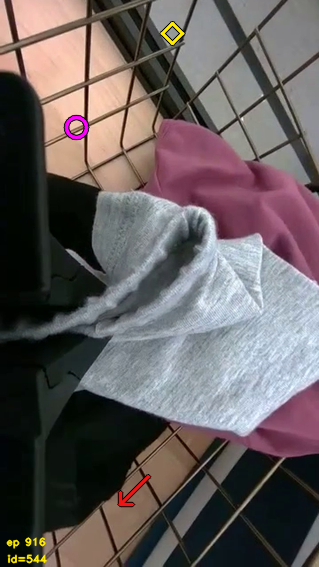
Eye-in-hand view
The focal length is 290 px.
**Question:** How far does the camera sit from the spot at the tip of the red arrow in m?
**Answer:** 0.200

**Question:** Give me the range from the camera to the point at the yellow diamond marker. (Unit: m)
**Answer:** 0.203

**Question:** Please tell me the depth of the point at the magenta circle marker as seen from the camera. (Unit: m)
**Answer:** 0.186

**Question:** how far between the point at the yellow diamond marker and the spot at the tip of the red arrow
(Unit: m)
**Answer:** 0.337

